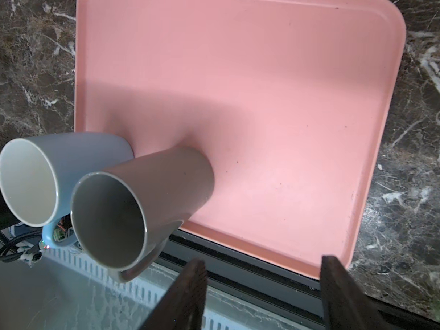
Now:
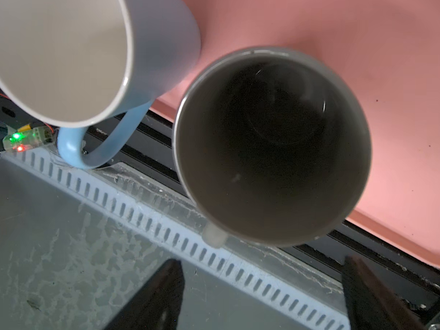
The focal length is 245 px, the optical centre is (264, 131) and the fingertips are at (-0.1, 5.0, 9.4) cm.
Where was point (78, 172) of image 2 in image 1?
[84, 256]
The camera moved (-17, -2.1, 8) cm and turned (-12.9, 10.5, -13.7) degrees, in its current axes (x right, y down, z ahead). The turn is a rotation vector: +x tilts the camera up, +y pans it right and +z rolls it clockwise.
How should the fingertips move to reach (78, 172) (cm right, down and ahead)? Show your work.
Match in image 1: (84, 256)
Lens distortion: small
Corrected for the turn = (84, 256) rotated by (12.9, -10.5, 13.7) degrees = (-1, 154)
Shift in x = -1 − 78 = -79 px
Pixels from centre = -1 − 264 = -265 px
Depth = (focal length × move right − pixels from centre × move ahead) / shift = (245 × (-17) − (-265) × 8) / (-79) = (-4165 − (-2120)) / (-79) = -2045 / (-79) = 25.9 cm
Right of the camera ≈ -19.8 cm
Down from the camera ≈ 4.1 cm
From the fingertips = (right, down, depth) − fingertips = (-19.8, 4.1, 25.9) − (-0.1, 5.0, 9.4) = (-19.7, -0.9, 16.5) cm
Between the fingers? no
